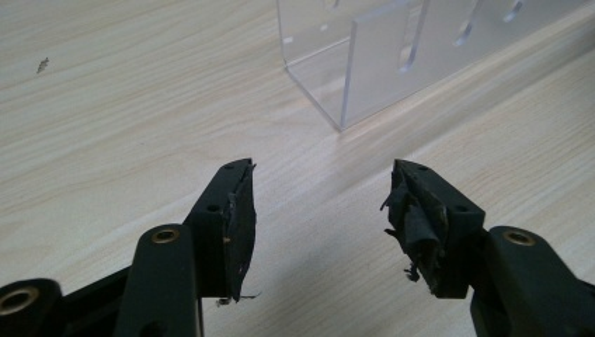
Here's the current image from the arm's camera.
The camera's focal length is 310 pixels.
### Estimate the distance between the camera and the point at x=219, y=139. (Unit: m)
0.182 m

### What's the depth of the point at x=323, y=134 in this frame (m)?
0.181 m

### In this picture, how far from the camera is the point at x=250, y=294 (m)?
0.136 m

### Which has the larger distance to the camera, the point at x=264, y=113 or the point at x=228, y=311?
The point at x=264, y=113

### What distance is the point at x=539, y=61 from the camera at (m)?
0.205 m

### What is the distance between the camera and the point at x=550, y=48 (m)?
0.210 m

### How far apart are the point at x=550, y=48 and the point at x=228, y=311 in real space, point to point (m)?
0.265 m

